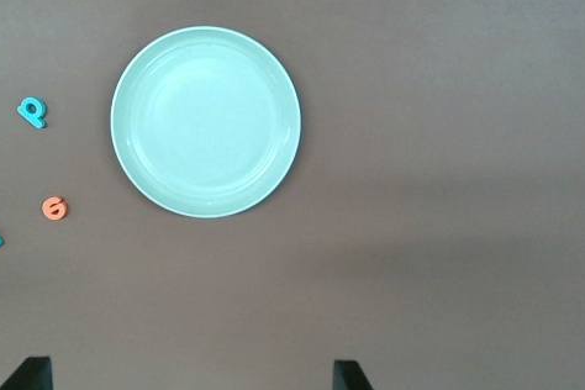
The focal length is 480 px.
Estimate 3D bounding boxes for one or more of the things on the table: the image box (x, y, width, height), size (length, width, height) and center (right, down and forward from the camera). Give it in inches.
light turquoise plate: [111, 27, 189, 191]; [7.6, 7.5, 0.8]; [-3.6, -2.9, 19.9] in

